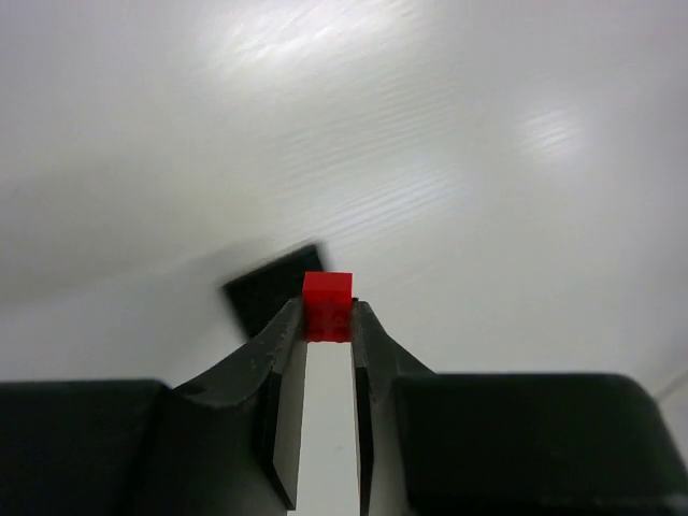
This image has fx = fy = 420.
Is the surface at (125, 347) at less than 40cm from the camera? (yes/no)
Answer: Yes
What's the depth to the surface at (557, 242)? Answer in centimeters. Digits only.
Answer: 26.8
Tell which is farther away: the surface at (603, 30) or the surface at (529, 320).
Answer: surface at (529, 320)
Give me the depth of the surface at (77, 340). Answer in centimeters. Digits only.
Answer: 16.1
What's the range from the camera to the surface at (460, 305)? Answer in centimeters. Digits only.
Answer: 25.0
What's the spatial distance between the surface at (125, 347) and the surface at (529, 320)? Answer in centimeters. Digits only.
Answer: 24.5
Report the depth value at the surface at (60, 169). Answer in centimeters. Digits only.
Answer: 13.8
